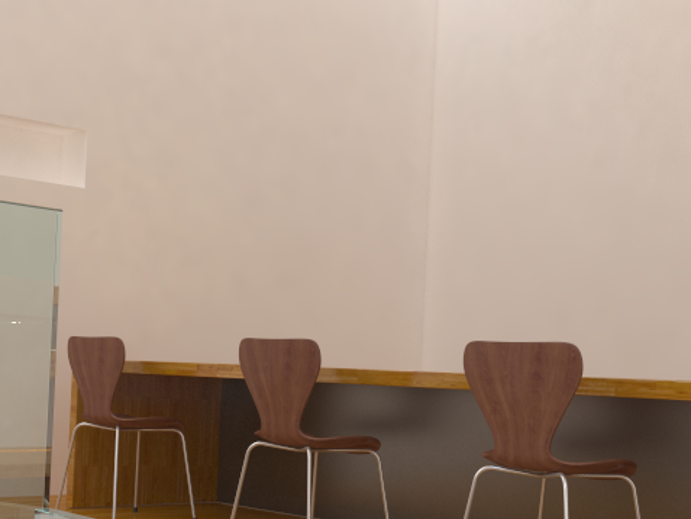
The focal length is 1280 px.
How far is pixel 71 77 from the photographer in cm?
587

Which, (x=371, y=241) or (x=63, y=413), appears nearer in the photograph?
(x=63, y=413)

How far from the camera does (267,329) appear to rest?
657 cm

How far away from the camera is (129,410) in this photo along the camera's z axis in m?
5.39

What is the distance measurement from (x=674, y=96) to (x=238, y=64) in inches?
84.4

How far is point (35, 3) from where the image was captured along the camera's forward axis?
18.9 ft

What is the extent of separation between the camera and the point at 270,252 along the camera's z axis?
6.60 metres

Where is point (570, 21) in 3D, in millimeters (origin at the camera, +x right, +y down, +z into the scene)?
(1170, -1233, 6778)

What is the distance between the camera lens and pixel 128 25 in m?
6.09

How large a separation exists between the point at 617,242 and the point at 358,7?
1.93 metres

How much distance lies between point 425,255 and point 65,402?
2432 mm

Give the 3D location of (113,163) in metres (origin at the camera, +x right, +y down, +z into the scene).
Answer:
(-1.06, -0.44, 6.00)

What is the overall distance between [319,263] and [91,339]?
2.19m

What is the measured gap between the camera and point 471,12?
7.31m

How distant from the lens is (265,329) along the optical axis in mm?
6560

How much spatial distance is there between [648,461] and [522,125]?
3212mm

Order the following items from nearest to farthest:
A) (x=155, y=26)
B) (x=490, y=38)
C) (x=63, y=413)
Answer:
(x=63, y=413) → (x=155, y=26) → (x=490, y=38)

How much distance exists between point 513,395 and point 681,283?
10.1 feet

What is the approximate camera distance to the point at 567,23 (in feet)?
22.3

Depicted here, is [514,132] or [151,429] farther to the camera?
[514,132]

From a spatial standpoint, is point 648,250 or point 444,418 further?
point 648,250

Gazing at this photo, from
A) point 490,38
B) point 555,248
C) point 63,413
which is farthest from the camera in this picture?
point 490,38

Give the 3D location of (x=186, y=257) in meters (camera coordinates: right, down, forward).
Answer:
(-0.77, -0.01, 6.25)
